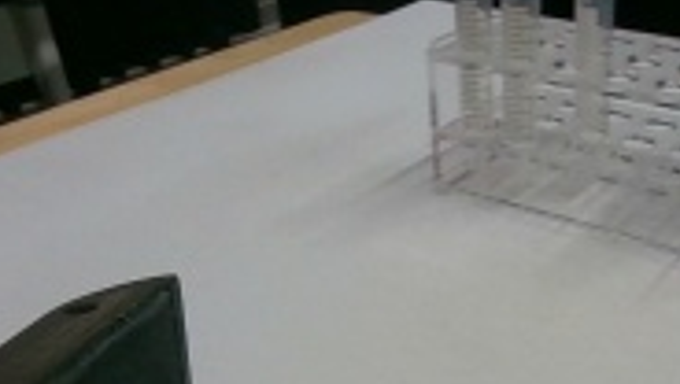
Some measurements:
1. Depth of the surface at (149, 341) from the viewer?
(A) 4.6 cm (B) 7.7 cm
(B) 7.7 cm
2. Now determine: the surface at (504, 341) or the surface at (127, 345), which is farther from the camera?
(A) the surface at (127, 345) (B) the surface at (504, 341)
(B) the surface at (504, 341)
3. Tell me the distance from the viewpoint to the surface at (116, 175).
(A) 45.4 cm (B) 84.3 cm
(A) 45.4 cm
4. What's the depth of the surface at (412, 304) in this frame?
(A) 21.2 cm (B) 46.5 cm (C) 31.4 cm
(C) 31.4 cm
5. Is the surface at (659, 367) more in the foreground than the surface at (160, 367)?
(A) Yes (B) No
(B) No
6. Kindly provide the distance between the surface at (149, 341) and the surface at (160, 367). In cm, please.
0.3 cm
